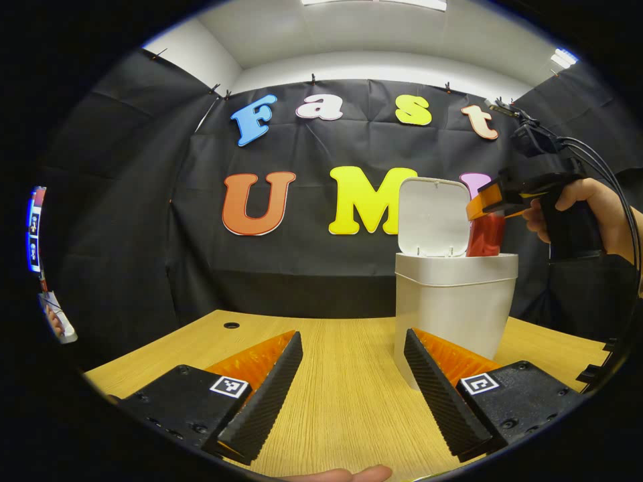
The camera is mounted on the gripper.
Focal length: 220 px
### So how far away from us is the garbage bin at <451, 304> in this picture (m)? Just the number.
0.228

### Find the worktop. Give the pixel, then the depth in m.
<344, 395>, 0.267 metres

